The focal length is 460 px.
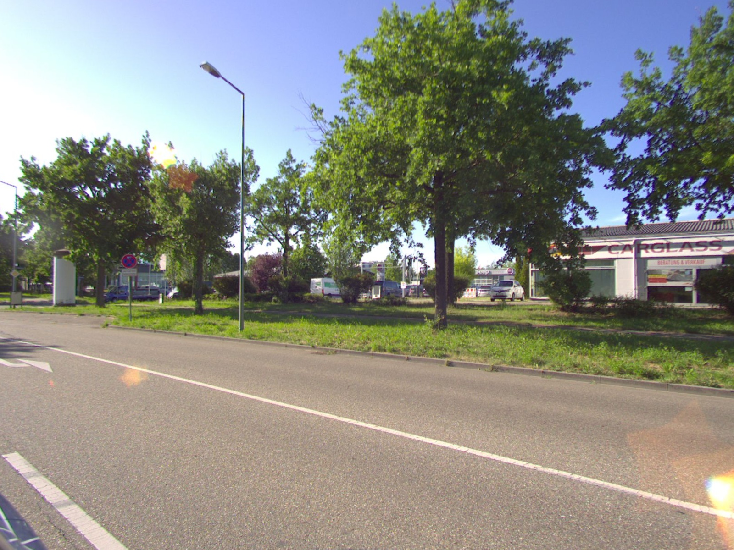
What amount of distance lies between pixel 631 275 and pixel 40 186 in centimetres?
3546

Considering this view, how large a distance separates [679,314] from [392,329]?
36.3 feet

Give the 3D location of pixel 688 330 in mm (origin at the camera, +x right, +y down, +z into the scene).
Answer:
(9922, 1653, 14375)

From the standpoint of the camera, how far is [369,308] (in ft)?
86.8

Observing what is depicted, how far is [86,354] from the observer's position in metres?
11.0

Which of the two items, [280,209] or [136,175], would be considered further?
[280,209]

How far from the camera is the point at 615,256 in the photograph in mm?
27915

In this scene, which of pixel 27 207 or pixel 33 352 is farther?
pixel 27 207

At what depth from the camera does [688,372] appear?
8.18 m

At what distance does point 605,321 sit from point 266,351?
42.0 ft

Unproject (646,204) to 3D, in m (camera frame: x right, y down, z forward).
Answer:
(10.92, -2.68, 18.21)

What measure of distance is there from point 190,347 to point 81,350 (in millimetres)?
2700

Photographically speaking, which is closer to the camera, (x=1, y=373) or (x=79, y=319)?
(x=1, y=373)

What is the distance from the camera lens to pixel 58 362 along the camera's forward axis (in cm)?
976

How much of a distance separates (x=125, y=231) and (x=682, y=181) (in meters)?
28.9

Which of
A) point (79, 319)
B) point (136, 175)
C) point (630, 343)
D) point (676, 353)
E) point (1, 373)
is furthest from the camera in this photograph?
point (136, 175)

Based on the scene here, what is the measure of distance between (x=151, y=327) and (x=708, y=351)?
18321 millimetres

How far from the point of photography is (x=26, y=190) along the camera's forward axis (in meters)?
28.4

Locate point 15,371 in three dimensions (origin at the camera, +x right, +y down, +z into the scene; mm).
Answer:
(-6749, 1798, 8630)

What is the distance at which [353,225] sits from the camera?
12.9 metres

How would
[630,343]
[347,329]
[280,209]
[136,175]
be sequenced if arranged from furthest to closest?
[280,209], [136,175], [347,329], [630,343]

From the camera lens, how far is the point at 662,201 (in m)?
18.3

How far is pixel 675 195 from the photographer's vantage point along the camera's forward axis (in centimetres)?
1789
